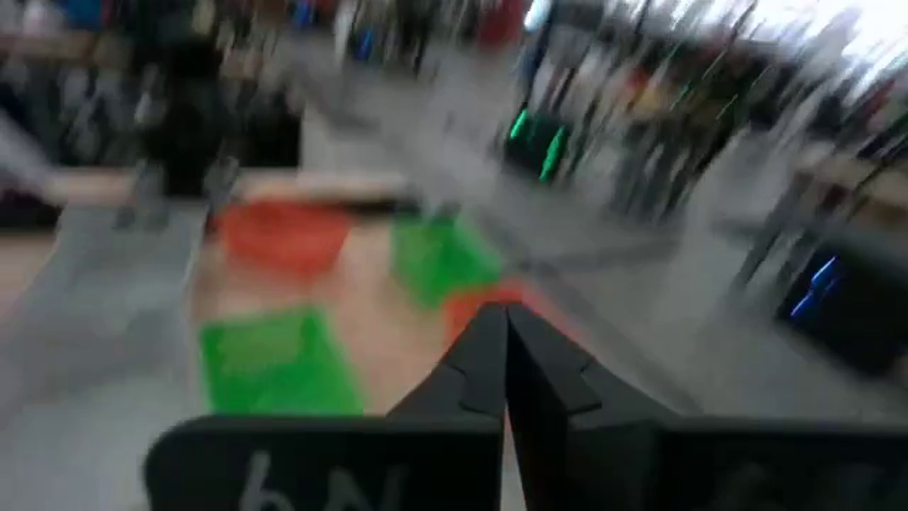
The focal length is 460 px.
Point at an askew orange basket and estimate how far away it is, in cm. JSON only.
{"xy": [285, 236], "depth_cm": 61.3}
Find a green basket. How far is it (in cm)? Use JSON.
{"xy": [278, 371], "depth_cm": 46.8}
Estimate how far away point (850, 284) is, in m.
2.12
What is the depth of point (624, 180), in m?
3.22
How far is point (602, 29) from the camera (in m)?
3.17
